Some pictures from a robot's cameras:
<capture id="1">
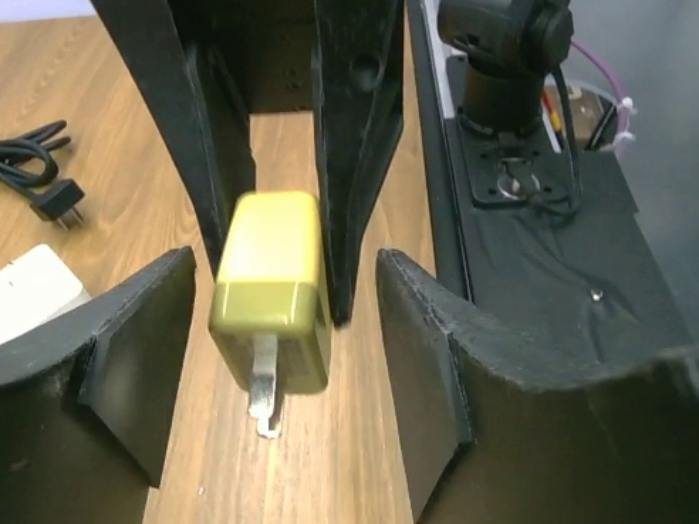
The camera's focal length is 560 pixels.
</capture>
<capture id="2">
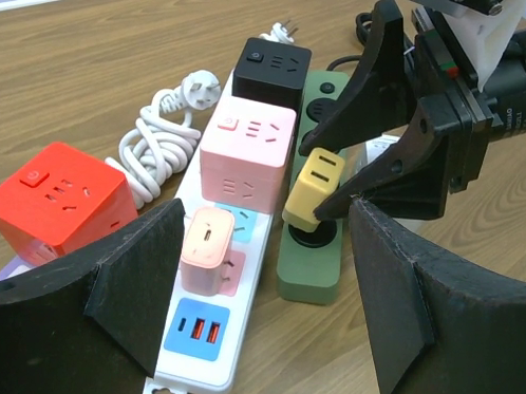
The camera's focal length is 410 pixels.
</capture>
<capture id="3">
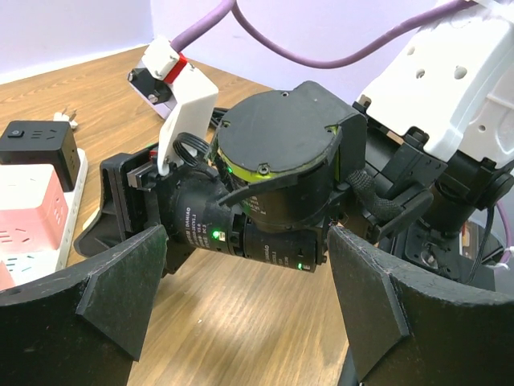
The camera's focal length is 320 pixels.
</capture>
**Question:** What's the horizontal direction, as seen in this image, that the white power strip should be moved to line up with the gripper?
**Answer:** right

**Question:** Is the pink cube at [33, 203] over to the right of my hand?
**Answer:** No.

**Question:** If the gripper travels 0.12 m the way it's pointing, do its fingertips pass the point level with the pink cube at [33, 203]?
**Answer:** Yes.

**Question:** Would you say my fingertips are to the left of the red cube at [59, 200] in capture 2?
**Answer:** No.

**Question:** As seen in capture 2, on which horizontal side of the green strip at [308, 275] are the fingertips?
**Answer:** left

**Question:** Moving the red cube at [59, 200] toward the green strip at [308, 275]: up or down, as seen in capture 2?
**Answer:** down

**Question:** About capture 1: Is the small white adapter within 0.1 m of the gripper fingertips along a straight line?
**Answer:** No.

